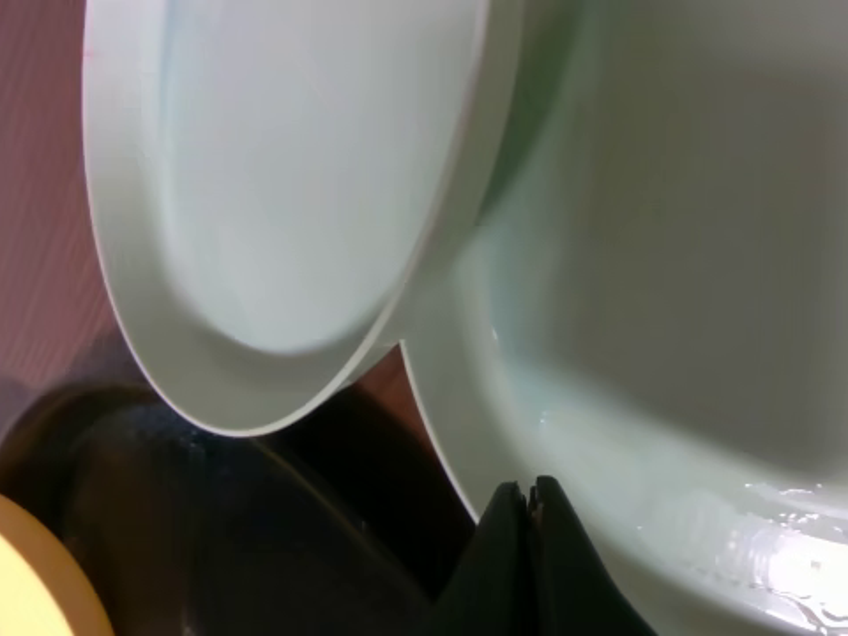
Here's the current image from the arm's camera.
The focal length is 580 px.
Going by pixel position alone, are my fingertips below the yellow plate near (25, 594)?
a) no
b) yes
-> a
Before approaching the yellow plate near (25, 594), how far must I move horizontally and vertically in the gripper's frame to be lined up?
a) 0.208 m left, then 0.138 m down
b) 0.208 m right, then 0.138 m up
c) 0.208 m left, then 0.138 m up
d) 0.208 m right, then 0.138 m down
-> a
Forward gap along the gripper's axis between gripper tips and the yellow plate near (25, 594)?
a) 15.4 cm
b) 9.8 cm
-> b
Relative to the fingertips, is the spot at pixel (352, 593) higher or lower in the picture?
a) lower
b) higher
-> a
